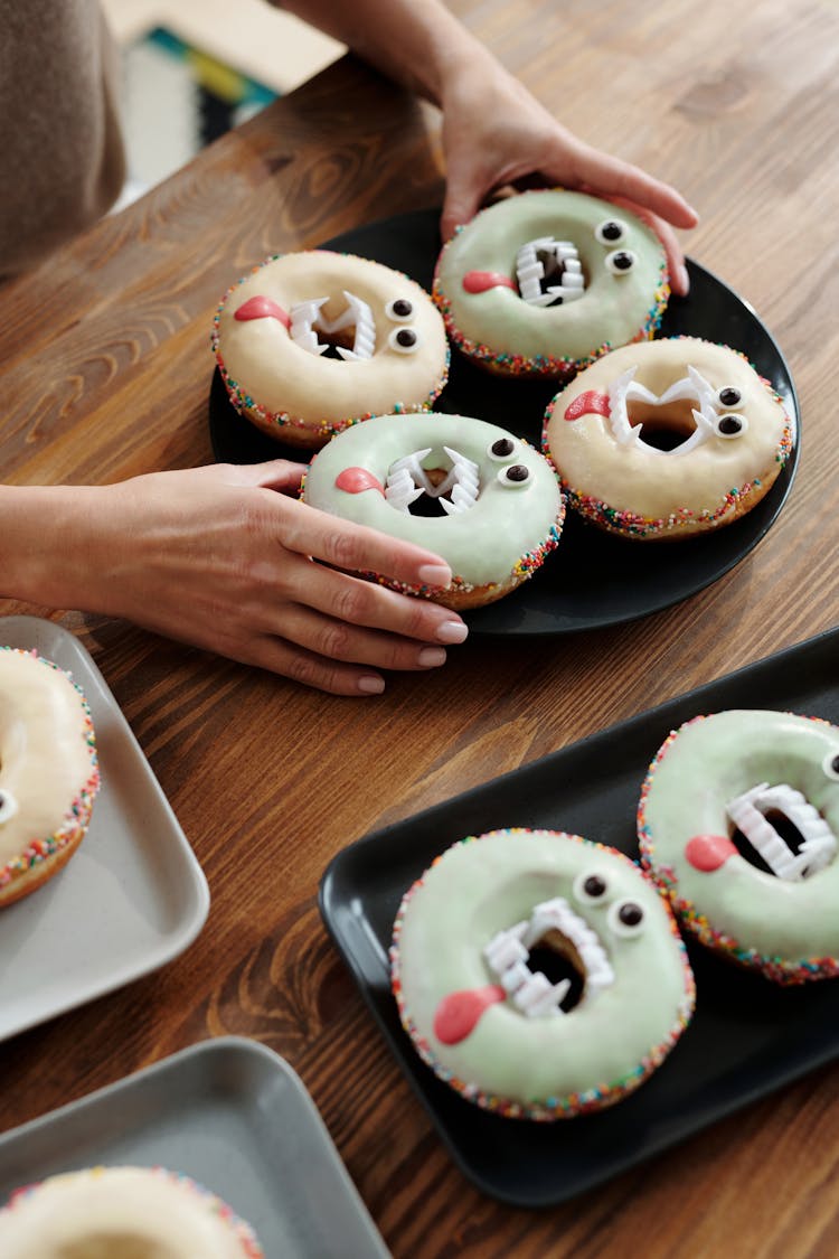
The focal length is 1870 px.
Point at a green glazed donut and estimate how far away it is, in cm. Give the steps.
Position in the image: (509, 987)
Edge pixels: (406, 894), (668, 1050)
Size in pixels = √((668 - 406)² + (1050 - 894)²) = 305 px
Physical size ≈ 9.5 cm
Distance = focal length × physical size / size in pixels = 1870 × 9.5 / 305 = 58.2 cm
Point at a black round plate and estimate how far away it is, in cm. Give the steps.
Position in the image: (517, 405)
Edge pixels: (215, 375), (754, 546)
Size in pixels = √((754 - 215)² + (546 - 375)²) = 565 px
Physical size ≈ 21.4 cm
Distance = focal length × physical size / size in pixels = 1870 × 21.4 / 565 = 70.8 cm
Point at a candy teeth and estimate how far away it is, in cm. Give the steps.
Position in the image: (536, 983)
Edge pixels: (493, 973), (602, 945)
Size in pixels = √((602 - 493)² + (973 - 945)²) = 113 px
Physical size ≈ 3.5 cm
Distance = focal length × physical size / size in pixels = 1870 × 3.5 / 113 = 57.9 cm
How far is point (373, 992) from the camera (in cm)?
59.8
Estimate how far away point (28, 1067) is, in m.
0.602
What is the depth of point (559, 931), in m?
0.593
